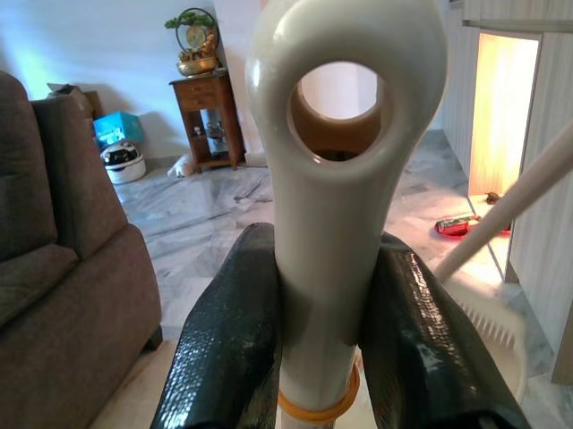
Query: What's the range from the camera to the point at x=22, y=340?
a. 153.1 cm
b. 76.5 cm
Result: b
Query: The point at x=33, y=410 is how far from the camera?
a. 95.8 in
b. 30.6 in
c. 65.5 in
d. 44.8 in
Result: b
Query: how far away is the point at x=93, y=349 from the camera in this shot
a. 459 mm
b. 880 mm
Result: b
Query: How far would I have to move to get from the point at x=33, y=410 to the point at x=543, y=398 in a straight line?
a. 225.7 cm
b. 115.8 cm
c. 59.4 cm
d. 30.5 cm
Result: b
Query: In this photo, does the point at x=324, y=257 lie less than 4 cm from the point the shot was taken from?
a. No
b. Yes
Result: a
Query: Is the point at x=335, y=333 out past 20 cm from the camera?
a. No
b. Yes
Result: a
